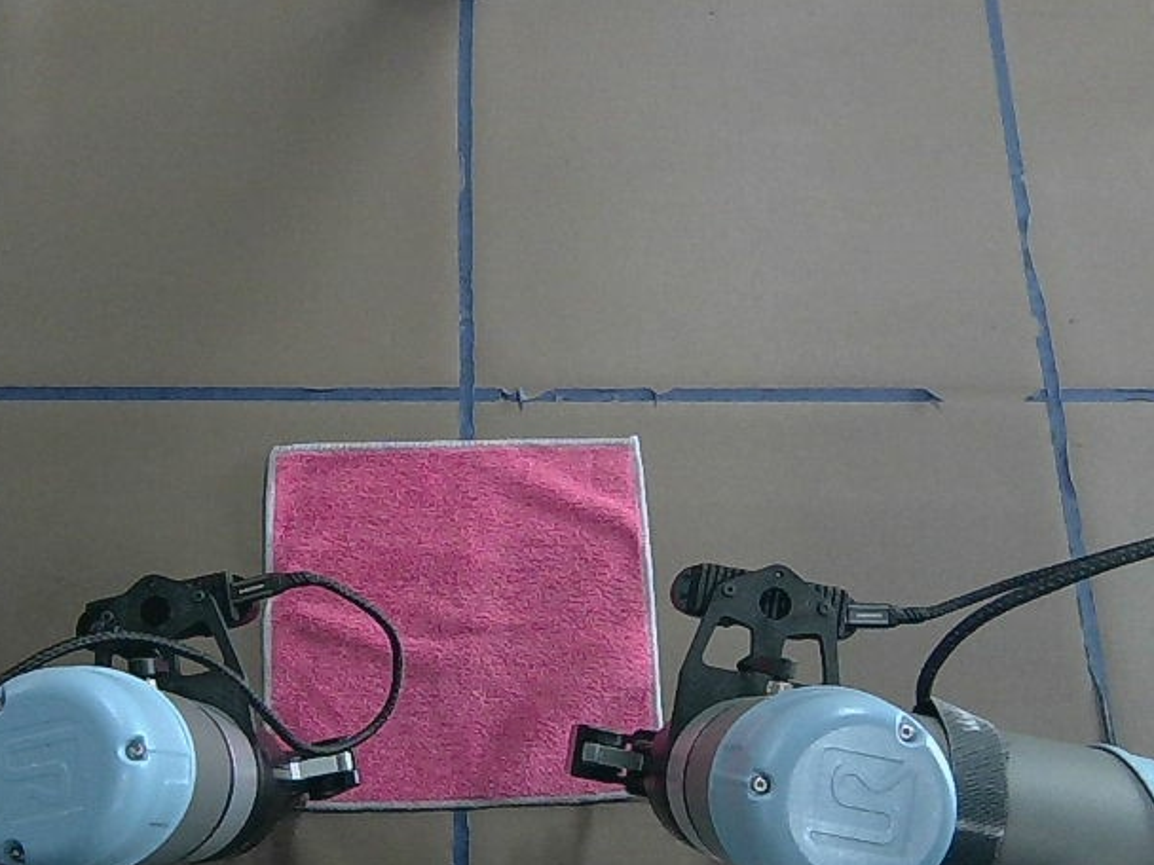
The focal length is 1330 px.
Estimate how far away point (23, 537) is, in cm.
85.7
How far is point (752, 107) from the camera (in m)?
0.983
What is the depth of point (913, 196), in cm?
95.7
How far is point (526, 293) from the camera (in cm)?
92.8
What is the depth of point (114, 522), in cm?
86.2
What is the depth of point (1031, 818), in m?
0.471
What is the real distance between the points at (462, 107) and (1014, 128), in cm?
40.7
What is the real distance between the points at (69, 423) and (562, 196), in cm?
38.2
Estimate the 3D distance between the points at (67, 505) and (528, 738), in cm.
33.7
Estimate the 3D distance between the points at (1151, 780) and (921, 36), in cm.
71.2
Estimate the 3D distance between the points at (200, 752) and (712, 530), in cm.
43.9
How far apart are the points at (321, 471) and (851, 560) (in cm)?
34.9
